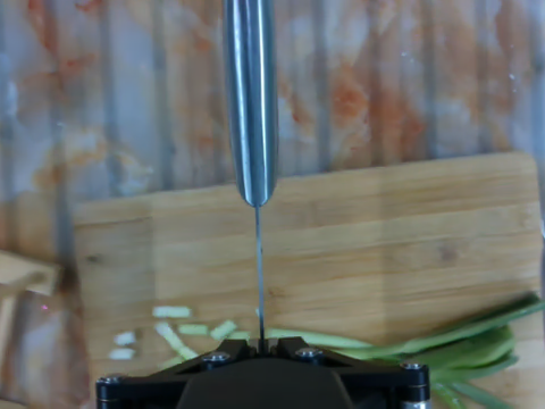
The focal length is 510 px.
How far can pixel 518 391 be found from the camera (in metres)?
0.380

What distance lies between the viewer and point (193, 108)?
1.284 ft

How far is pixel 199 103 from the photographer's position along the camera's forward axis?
391mm

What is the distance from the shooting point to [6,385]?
394 mm

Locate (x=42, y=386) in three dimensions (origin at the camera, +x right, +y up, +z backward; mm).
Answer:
(-178, -141, -395)

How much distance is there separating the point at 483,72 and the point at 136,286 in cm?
30.5

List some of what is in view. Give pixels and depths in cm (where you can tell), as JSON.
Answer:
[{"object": "wooden cutting board", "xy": [400, 227], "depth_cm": 37.7}, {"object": "steel knife", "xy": [252, 102]}]

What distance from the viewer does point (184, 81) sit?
391mm

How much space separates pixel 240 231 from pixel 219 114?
0.091 meters

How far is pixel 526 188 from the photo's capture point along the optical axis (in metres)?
0.377

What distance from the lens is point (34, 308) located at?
394mm

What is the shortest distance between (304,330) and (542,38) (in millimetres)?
282

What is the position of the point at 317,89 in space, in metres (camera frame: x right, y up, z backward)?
(0.034, 0.088, -0.391)

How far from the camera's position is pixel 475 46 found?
0.391 meters

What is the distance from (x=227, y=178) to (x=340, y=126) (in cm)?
9.5
